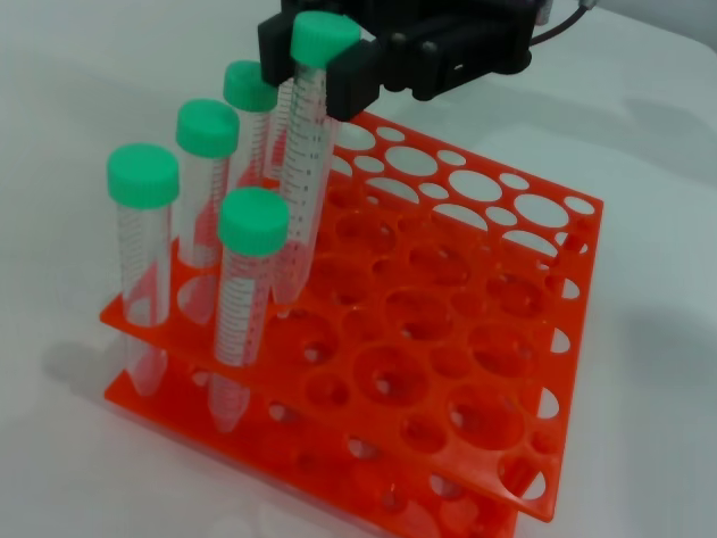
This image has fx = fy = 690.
**How far does pixel (699,84) sit from the green-capped test tube at pixel (303,143) (inches)? No need to be exact.**
about 23 inches

**Verify: pixel (601,519) has smaller depth from the camera than the green-capped test tube at pixel (303,143).**
nope

**Pixel (645,85) closer than pixel (39,71)?**
nope

**Depth reading at pixel (699,84) (inches)? No need to be exact.**
about 27 inches

**Depth to pixel (503,470), please. Use inches. No need to be exact.**
about 9 inches

**Estimate how far from the lens pixel (682,159) is. Use inches. No need to be exact.**
about 22 inches

